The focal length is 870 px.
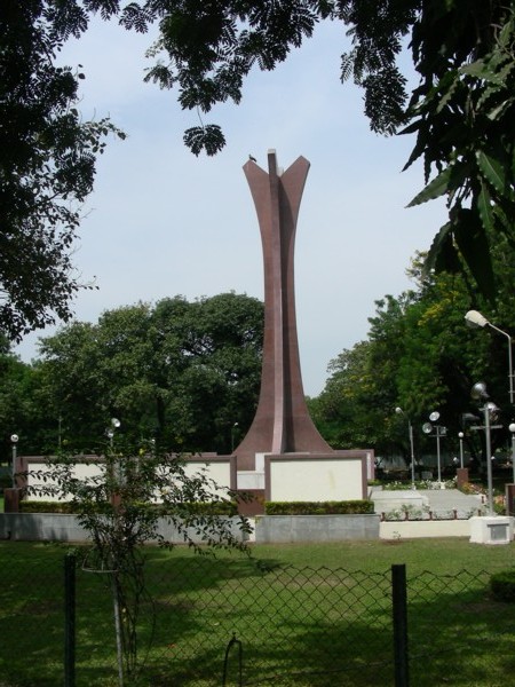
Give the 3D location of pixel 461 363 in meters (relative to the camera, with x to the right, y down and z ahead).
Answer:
(7.98, 0.78, 34.16)

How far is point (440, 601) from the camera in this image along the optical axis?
30.8 feet

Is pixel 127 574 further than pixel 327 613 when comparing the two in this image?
No

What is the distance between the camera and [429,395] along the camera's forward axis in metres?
33.1

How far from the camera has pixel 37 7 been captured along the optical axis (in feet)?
19.8

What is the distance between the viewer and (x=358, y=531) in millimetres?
16750

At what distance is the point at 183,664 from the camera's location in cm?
661

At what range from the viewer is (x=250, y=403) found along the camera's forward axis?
45156 mm

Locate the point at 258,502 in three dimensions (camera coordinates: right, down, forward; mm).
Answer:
(13, 3592, 19812)

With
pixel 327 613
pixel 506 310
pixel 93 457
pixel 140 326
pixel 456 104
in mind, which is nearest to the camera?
pixel 456 104

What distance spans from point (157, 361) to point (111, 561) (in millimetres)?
38602

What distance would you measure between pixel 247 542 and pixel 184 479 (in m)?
11.9

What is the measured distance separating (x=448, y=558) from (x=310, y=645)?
6731 mm

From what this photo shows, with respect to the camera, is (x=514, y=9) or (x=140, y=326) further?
(x=140, y=326)

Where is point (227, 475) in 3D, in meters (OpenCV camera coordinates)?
(-0.65, 2.85, 18.86)

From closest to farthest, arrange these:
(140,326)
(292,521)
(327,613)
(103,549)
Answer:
1. (103,549)
2. (327,613)
3. (292,521)
4. (140,326)

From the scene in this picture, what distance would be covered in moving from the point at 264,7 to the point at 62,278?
267 inches

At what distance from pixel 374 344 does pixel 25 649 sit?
34.6 meters

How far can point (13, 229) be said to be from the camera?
23.2 ft

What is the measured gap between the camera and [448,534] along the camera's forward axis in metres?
17.1

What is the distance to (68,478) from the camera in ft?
17.7

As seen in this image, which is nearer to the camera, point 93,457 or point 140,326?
point 93,457

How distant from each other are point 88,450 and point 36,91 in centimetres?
264
